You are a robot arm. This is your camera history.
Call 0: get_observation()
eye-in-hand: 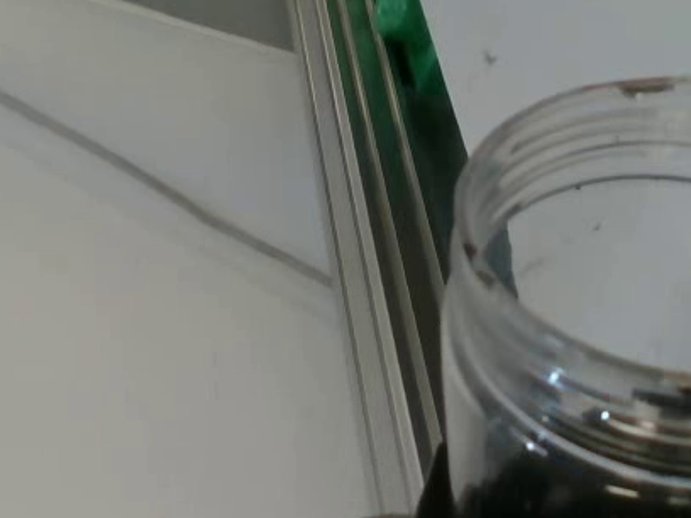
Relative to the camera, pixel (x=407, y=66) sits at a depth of 33.3 inches.
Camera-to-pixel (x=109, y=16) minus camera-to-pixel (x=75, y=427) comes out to 9.7 inches.
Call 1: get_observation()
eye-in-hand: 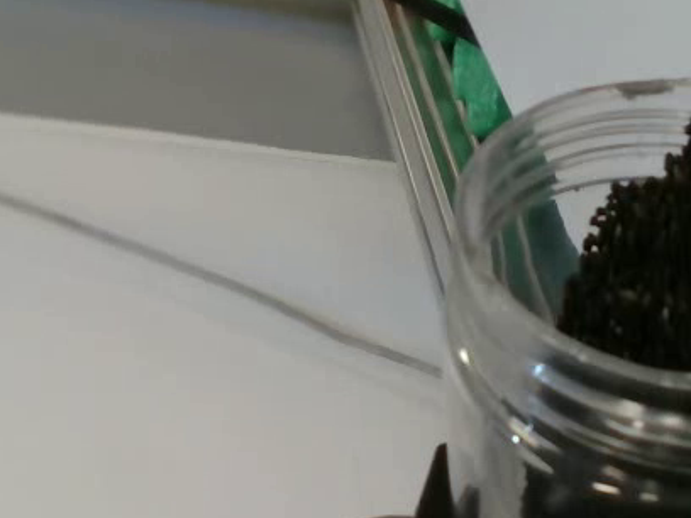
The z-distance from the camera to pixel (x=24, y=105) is 33.7 inches.
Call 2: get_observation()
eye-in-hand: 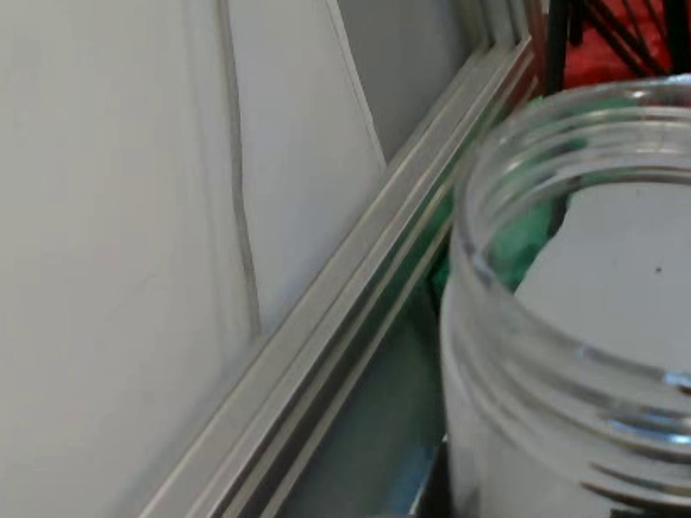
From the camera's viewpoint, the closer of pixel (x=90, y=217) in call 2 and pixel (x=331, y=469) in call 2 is pixel (x=90, y=217) in call 2.
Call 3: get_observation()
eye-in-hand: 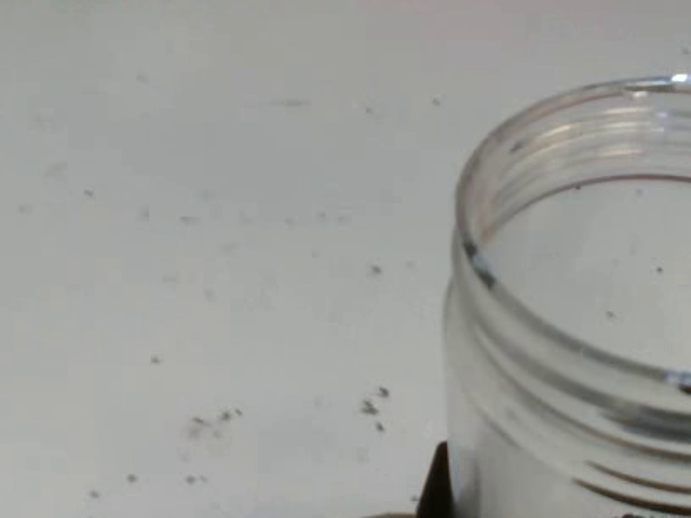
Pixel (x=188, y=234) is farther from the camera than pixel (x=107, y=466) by 4.5 inches.
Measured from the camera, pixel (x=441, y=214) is 21.1 inches away.
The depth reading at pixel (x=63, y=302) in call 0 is 25.1 inches.
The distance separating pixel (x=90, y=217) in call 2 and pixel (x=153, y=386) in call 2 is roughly 4.6 inches.
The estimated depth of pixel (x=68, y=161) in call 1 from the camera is 32.4 inches.
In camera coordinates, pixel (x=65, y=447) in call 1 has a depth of 25.1 inches.
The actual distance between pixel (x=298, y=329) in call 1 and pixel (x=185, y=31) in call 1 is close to 14.9 inches.
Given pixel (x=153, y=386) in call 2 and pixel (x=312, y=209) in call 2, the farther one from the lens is pixel (x=312, y=209) in call 2.
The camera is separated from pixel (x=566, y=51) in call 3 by 25.6 inches.
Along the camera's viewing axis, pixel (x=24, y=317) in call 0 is 24.4 inches out.
